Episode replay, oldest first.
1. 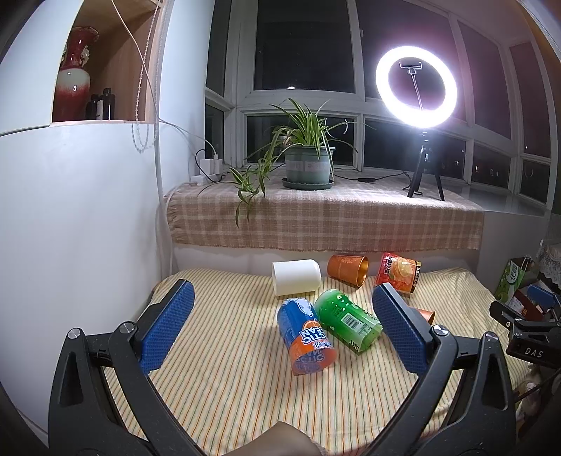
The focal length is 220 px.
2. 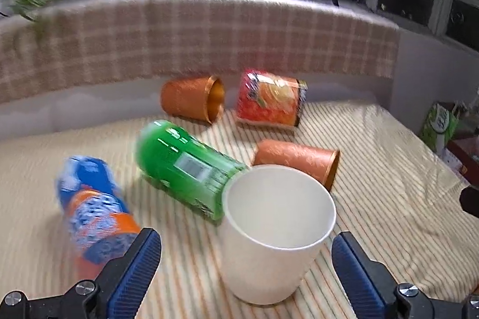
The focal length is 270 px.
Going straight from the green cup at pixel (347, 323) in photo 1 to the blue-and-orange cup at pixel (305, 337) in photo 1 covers 0.079 metres.
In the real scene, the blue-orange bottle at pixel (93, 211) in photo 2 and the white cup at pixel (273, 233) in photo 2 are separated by 0.142 metres, point to point.
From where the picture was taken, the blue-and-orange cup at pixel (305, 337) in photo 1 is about 0.264 metres away.
